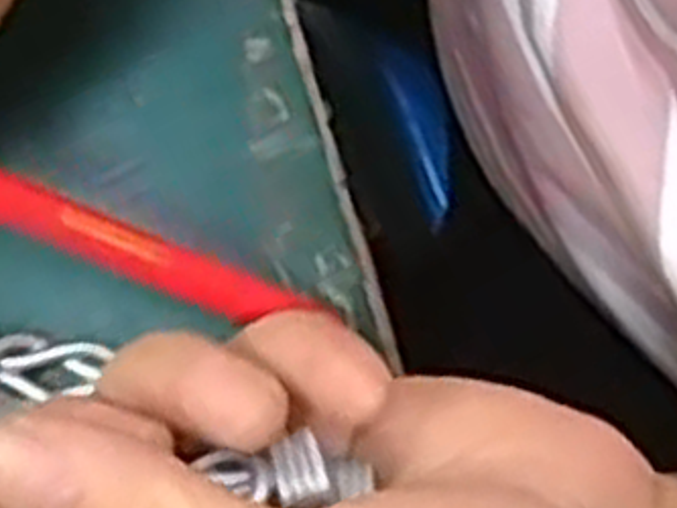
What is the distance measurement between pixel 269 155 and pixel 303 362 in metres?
0.070

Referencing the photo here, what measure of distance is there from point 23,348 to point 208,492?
0.085 meters

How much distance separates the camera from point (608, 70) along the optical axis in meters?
0.305

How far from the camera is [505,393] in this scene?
0.256 m

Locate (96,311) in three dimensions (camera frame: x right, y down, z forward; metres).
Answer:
(-0.047, 0.011, 0.299)

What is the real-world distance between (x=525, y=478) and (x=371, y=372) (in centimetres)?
2.9

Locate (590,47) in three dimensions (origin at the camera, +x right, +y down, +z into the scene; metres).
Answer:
(0.050, -0.041, 0.308)

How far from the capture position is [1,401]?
0.284 m

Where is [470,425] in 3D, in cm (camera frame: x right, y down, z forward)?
(2.1, 2.8, 25.0)

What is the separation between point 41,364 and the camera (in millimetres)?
287

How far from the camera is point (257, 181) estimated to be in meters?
0.297

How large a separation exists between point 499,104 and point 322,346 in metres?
0.168

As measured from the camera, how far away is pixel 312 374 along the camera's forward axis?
23.7 centimetres

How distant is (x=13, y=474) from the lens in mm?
216

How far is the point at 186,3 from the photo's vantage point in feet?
0.994

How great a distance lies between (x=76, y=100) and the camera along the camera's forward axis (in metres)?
0.300
